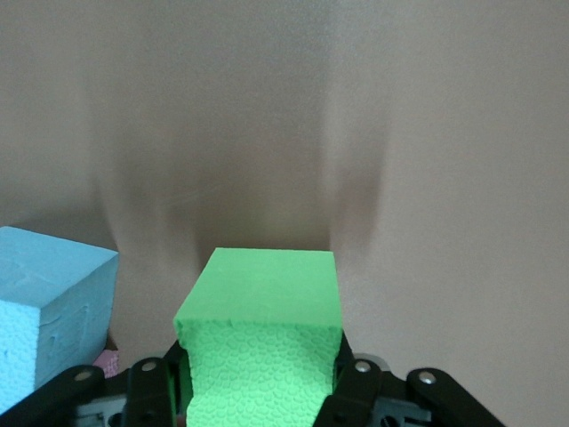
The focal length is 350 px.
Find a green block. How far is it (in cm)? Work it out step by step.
Location: (258, 324)
Opposite edges: (179, 337), (340, 337)
Apparent size = 340 - 179 = 161 px
Actual size: about 5.6 cm
Distance = focal length * actual size / apparent size = 350 * 5.6 / 161 = 12.2 cm
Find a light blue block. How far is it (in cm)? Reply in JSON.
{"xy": [56, 280], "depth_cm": 14.2}
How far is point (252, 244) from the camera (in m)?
0.179
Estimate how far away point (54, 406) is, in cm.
9.2
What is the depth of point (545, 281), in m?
0.186
